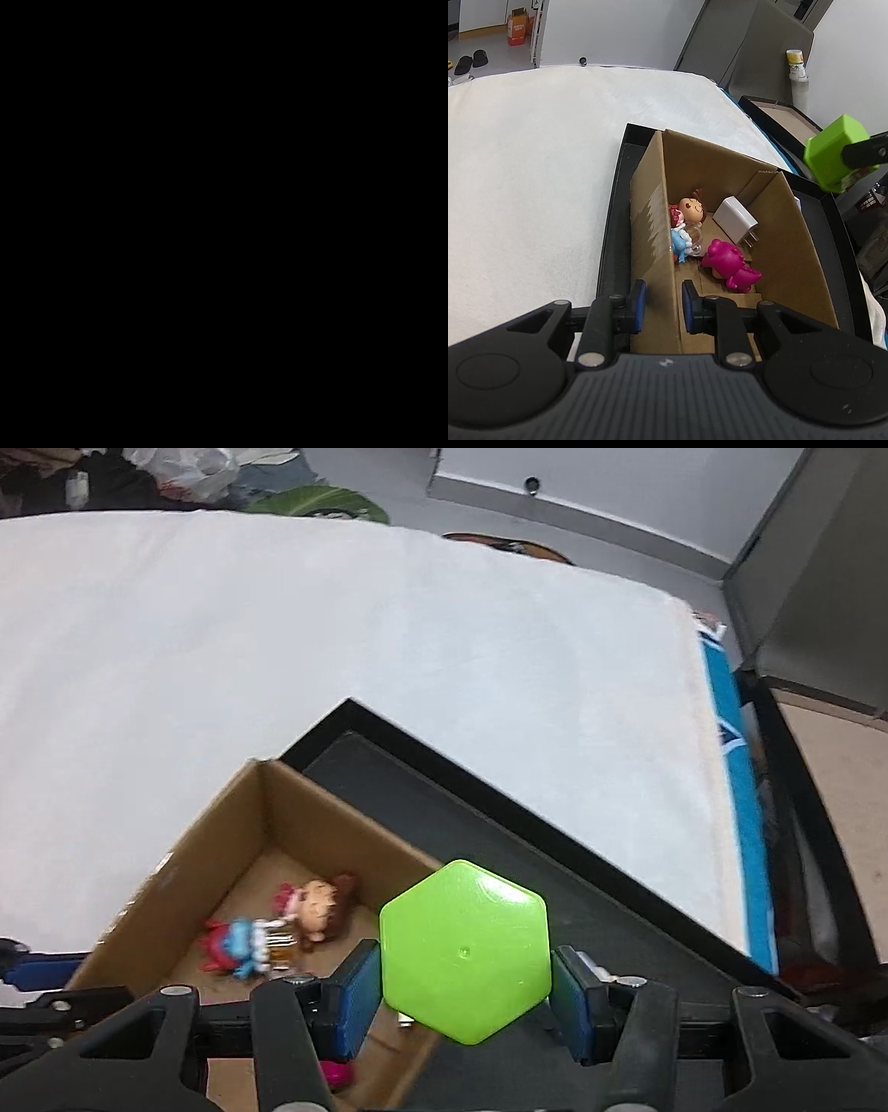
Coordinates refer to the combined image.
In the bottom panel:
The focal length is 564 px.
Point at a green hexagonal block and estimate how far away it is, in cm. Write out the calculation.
Position in the image: (464, 952)
Edge pixels: (381, 957), (549, 947)
Size in the image = √((549 - 381)² + (957 - 947)²) = 168 px
Real size ≈ 4.1 cm
Distance from the camera = focal length · real size / size in the image = 564 · 4.1 / 168 = 13.8 cm
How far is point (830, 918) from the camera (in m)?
0.457
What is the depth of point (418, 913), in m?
0.136
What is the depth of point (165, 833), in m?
0.358
